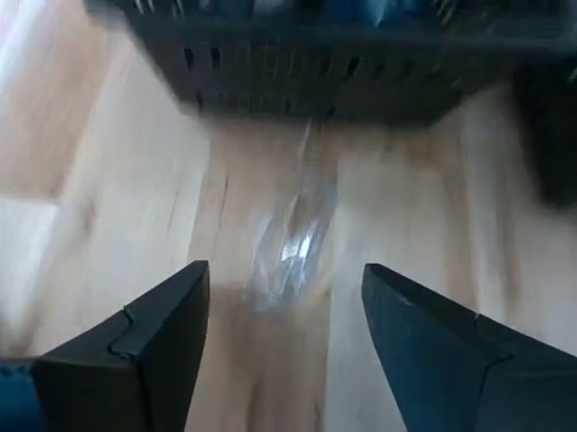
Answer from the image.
Prompt: How far to the left or right of where the gripper is pointing is the black basket near column 573, row 94? Roughly is fine. Write numbers in words.
Response: Right three inches.

